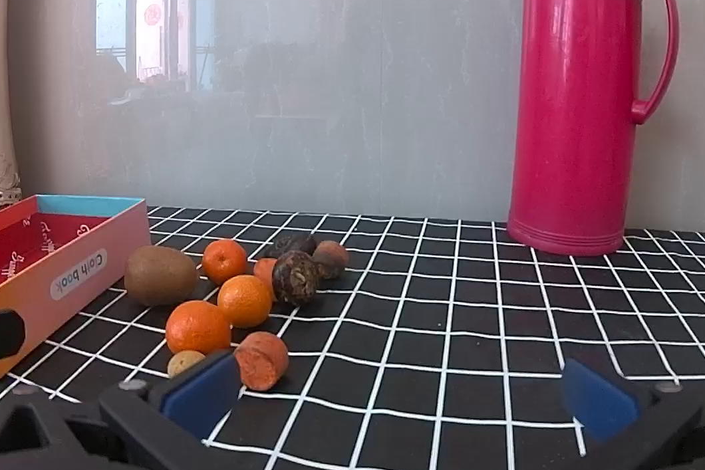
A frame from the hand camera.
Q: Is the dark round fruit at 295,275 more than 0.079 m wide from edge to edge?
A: no
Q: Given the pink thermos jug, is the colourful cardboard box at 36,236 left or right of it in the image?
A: left
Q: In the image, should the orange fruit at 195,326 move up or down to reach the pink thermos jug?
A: up
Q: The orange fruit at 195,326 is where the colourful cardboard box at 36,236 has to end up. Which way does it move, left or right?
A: right
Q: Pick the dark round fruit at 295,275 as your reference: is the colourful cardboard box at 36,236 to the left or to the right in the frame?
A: left
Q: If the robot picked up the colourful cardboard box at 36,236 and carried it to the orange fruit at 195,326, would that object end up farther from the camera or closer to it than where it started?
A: closer
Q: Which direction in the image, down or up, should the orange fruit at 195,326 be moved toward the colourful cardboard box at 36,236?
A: up
